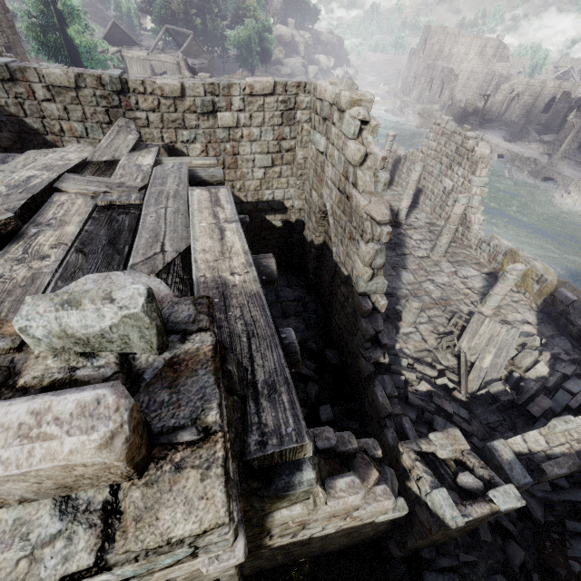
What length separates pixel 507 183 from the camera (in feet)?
111

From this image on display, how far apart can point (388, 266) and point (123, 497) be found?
46.1 feet

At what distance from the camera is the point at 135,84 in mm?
7816

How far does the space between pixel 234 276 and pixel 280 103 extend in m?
8.21

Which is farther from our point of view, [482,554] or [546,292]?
[546,292]

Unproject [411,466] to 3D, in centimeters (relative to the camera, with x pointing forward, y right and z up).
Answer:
(514, 214, -311)

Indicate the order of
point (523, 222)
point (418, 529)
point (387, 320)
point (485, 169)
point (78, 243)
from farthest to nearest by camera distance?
point (523, 222) → point (485, 169) → point (387, 320) → point (418, 529) → point (78, 243)

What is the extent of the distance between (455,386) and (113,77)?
12941 millimetres

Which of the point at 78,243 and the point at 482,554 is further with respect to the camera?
the point at 482,554

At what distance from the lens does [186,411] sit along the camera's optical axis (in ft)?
4.41

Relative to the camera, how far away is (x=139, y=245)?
3.54 metres

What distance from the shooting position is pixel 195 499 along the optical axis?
1.10m

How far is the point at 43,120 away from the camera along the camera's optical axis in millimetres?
7895

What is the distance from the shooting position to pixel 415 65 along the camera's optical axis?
2640 inches

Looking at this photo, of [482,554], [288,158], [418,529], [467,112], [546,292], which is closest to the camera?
[418,529]

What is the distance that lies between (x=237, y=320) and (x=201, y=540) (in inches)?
65.6

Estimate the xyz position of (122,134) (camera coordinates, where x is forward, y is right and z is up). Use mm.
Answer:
(7180, -4162, 3848)

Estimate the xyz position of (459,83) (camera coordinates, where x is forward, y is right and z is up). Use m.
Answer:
(65.75, 38.32, 46.95)

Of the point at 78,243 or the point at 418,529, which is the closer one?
the point at 78,243

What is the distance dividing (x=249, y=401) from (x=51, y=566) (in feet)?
3.84

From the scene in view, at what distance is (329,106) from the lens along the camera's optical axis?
7855mm

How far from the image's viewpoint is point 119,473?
41.6 inches

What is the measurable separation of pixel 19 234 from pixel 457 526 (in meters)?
7.16
